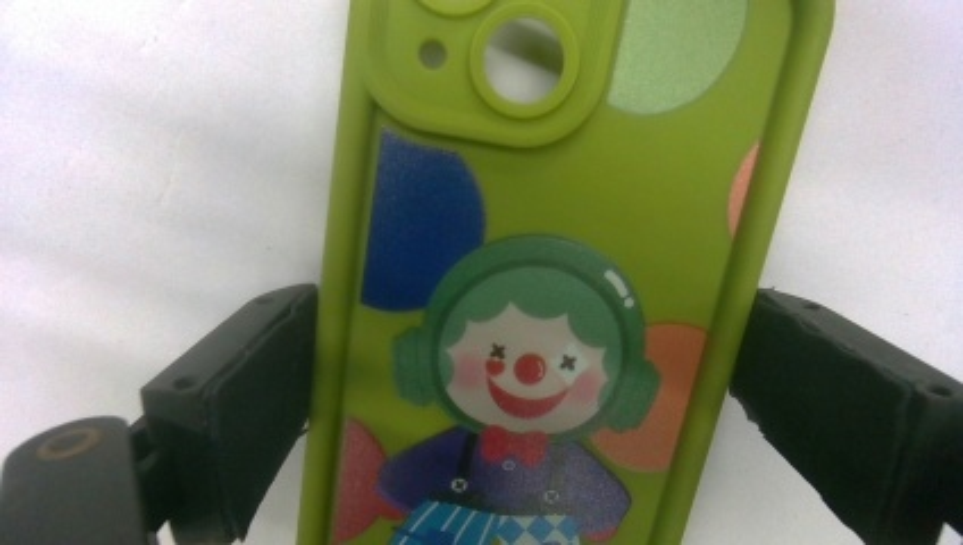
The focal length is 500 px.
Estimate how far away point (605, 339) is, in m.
0.089
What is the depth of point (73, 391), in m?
0.100
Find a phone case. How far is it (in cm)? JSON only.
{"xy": [571, 130], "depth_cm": 8.1}
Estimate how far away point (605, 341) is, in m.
0.089
